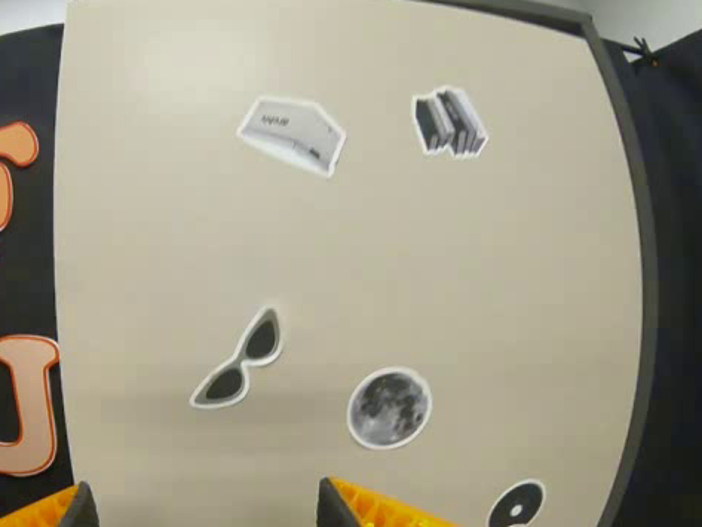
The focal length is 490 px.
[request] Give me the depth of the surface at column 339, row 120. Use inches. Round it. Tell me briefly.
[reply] It's 11 in away.
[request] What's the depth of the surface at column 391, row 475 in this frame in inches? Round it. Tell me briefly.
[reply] The depth is 11 in.
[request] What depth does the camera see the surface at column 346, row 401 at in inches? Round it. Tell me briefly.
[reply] The camera is 11 in from the surface at column 346, row 401.
